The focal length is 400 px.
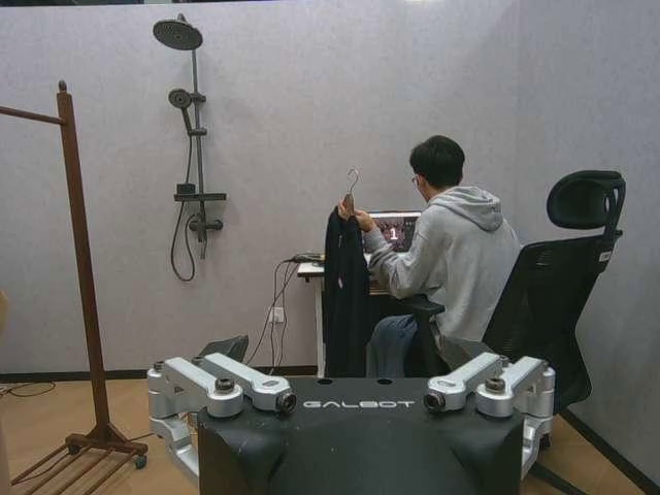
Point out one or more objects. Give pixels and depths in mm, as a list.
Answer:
- garment (345, 294): 1405 mm

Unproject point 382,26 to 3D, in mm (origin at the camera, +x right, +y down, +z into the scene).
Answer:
(309, -1242, 2228)

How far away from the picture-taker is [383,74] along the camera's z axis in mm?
2260

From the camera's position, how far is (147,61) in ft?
7.45

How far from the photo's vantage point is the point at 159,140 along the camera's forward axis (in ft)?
7.62

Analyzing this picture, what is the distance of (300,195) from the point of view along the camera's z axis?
7.710ft

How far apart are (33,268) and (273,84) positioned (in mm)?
1848

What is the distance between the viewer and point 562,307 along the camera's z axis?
4.047 ft

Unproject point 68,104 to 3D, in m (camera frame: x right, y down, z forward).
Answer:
(-0.967, -0.547, 1.504)

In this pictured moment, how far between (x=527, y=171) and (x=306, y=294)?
1399 mm

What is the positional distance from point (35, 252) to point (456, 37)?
2.78 meters

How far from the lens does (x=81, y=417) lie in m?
2.08

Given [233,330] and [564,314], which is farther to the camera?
[233,330]

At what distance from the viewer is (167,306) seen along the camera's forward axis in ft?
8.01

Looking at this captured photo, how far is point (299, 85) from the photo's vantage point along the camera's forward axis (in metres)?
2.27

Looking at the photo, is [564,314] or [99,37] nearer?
[564,314]

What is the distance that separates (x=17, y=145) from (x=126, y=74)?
806 mm
